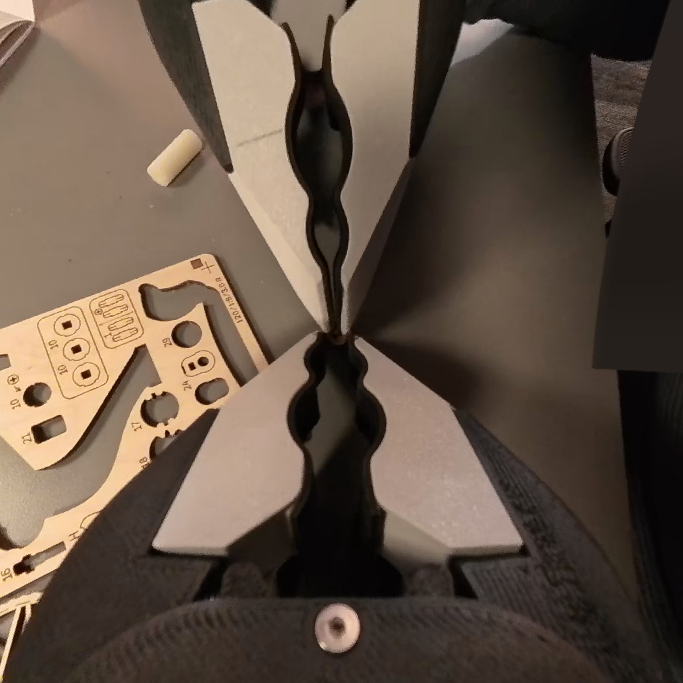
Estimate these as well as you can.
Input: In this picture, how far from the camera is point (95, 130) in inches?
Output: 7.3 inches or so.
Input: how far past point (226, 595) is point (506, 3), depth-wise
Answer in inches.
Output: It's 6.3 inches farther away.
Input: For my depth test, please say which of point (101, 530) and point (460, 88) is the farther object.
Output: My answer is point (460, 88).
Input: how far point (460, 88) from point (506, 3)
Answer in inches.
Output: Somewhere around 1.8 inches.
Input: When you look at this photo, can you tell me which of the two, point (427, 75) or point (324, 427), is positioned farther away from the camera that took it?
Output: The more distant is point (324, 427).
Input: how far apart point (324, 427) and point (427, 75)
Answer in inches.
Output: Close to 4.7 inches.
